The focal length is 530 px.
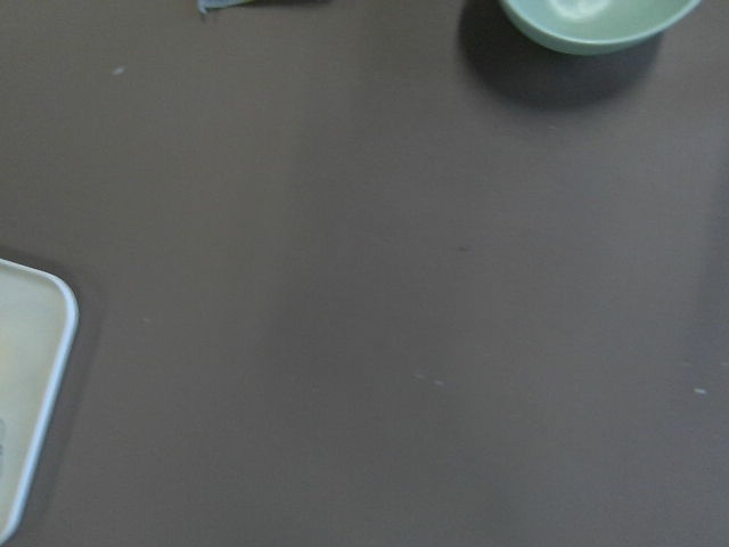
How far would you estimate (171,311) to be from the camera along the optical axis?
0.395 meters

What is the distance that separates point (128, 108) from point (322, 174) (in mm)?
165

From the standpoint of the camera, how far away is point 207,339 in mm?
389

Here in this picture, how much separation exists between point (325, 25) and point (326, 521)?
357 millimetres

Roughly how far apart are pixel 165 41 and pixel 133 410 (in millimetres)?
283

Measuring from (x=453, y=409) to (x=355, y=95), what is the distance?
233 mm

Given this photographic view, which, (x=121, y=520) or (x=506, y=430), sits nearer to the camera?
(x=506, y=430)

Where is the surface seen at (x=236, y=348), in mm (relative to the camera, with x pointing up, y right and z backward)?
(-56, -95, -385)

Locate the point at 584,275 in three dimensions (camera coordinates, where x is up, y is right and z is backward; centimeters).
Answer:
(-0.2, 14.6, -35.0)

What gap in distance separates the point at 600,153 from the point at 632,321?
114 millimetres

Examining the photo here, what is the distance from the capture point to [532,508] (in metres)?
0.350

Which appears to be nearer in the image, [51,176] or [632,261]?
[632,261]

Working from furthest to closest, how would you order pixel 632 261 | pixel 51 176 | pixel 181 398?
1. pixel 51 176
2. pixel 181 398
3. pixel 632 261

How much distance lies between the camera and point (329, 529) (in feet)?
1.209

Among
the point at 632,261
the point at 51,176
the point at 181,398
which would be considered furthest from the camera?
the point at 51,176

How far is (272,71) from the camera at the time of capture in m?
0.392

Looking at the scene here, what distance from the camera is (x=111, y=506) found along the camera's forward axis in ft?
1.291

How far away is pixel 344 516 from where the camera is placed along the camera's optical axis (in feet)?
1.205

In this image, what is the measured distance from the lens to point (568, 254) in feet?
1.158

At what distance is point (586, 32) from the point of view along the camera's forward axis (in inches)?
13.73

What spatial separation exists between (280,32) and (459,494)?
1.163 ft

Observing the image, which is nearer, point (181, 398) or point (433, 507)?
point (433, 507)

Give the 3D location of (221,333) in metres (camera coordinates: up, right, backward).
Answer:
(-0.045, -0.106, -0.388)
